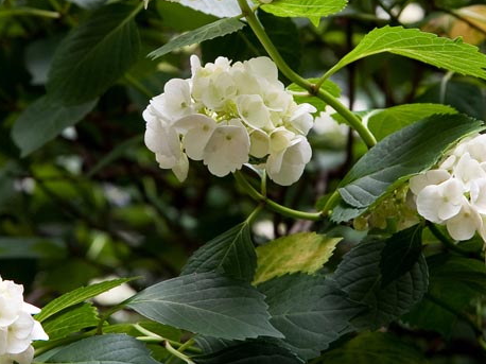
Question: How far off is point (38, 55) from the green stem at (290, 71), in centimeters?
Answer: 57.9 centimeters

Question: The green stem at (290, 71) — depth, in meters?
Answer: 1.276 meters

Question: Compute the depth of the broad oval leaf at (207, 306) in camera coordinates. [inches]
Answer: 49.4 inches

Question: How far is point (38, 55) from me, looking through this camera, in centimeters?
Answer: 181.5 centimeters

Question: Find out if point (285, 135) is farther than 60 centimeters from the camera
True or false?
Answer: true

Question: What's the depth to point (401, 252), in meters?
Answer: 1.290 meters

